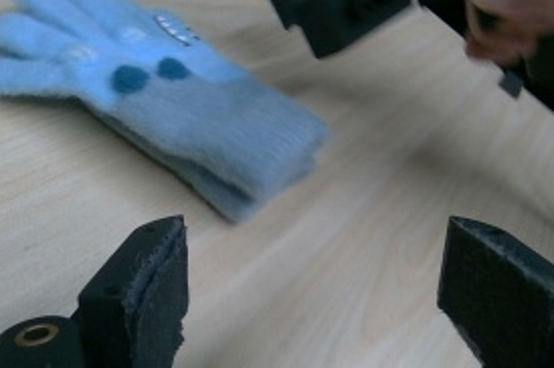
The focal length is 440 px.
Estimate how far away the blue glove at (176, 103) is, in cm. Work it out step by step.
Actual span ≈ 13.5 cm
Endpoints: (3, 14), (308, 171)
Span in the image = √((308 - 3)² + (171 - 14)²) = 343 px
Distance = focal length × actual span / span in the image = 440 × 13.5 / 343 = 17.3 cm
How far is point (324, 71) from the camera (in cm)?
26.6
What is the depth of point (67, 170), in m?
0.155
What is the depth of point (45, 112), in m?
0.164
